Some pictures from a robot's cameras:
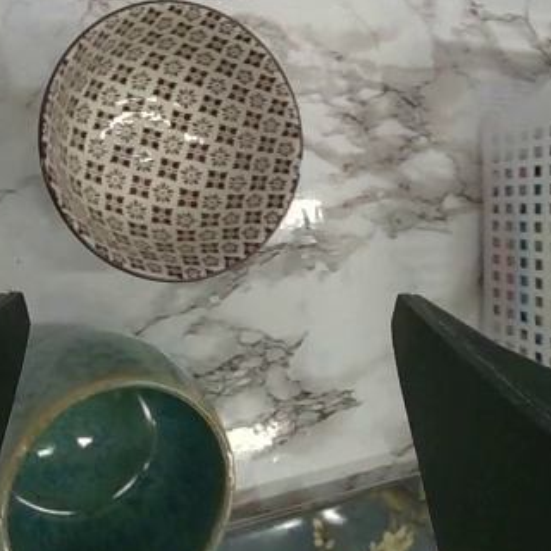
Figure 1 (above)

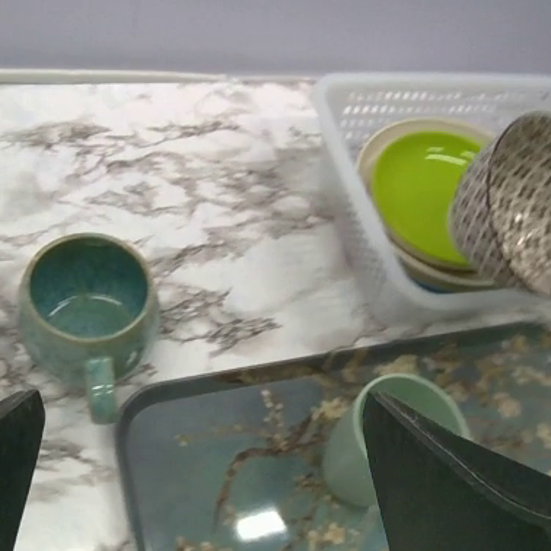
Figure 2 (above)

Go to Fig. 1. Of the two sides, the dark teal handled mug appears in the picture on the left.
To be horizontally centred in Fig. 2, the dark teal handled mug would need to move right.
